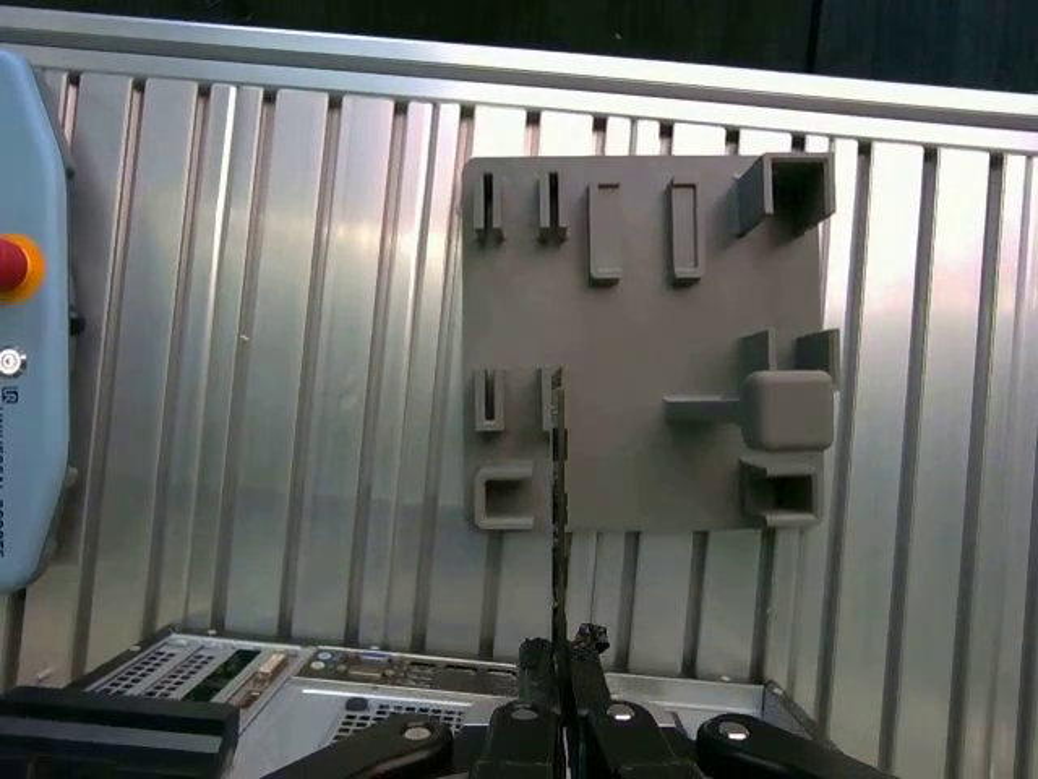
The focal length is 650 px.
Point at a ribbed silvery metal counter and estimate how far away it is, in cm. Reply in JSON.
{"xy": [292, 325], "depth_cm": 37.6}
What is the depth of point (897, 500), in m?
0.374
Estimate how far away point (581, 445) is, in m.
0.370
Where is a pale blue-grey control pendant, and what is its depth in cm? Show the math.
Position in the image: (25, 390)
Edges: (34, 72), (34, 575)
Size in pixels = 575 − 72 = 503 px
Actual size ≈ 27.1 cm
Depth = focal length × actual size ÷ size in pixels = 650 × 27.1 ÷ 503 = 35.0 cm
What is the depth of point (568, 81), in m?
0.383
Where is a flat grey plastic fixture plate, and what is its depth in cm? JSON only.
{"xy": [649, 309], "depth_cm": 37.0}
